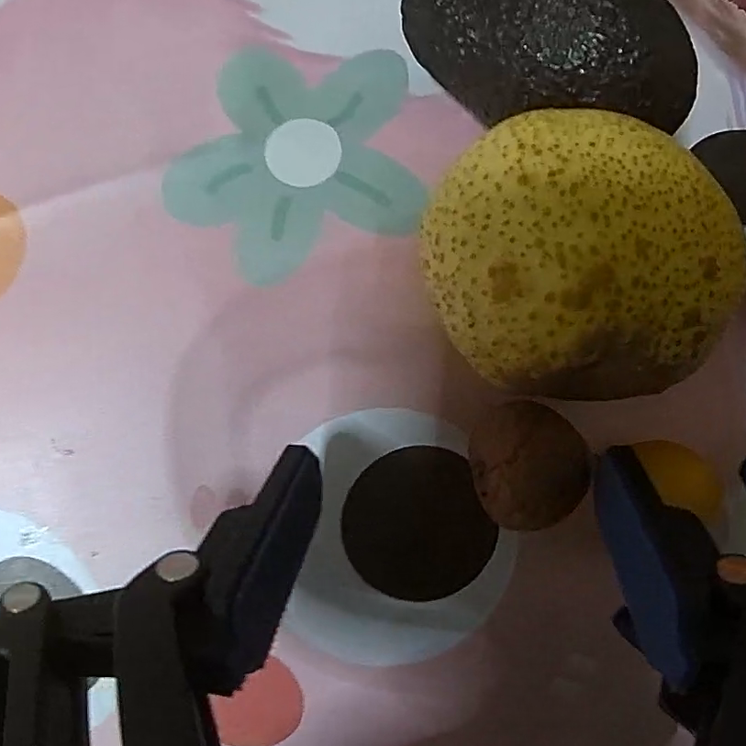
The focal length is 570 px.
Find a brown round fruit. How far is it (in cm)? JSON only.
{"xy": [529, 457], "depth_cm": 12.1}
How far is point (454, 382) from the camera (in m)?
0.15
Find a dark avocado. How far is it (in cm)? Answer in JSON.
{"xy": [529, 35], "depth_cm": 12.1}
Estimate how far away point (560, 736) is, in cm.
13.5
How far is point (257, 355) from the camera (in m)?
0.13
